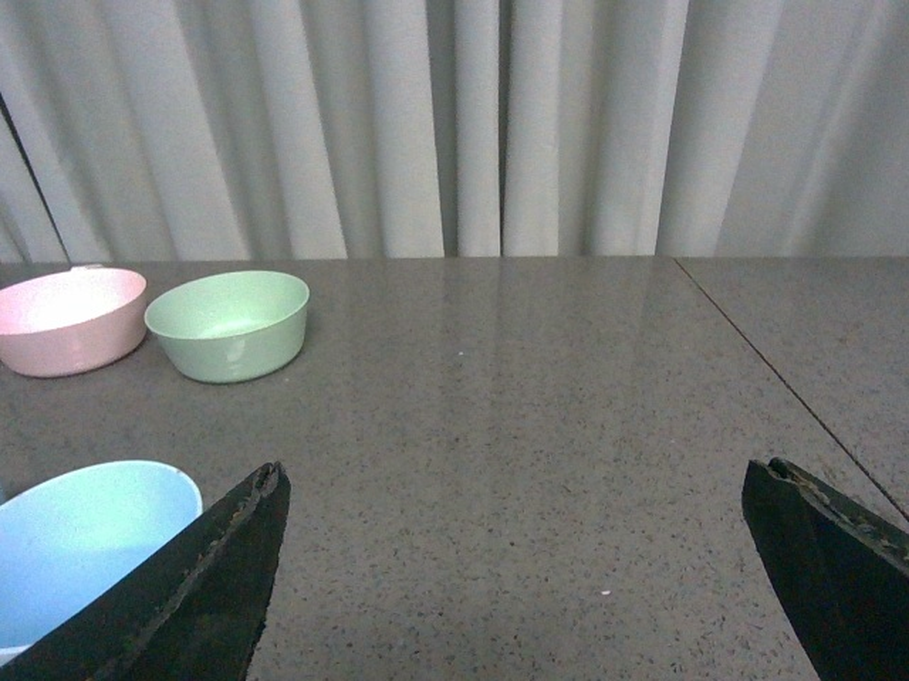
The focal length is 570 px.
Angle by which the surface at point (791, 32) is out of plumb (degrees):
3
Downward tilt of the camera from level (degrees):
29
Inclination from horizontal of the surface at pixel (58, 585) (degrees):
78
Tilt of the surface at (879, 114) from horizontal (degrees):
86
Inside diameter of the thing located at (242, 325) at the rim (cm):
11.5
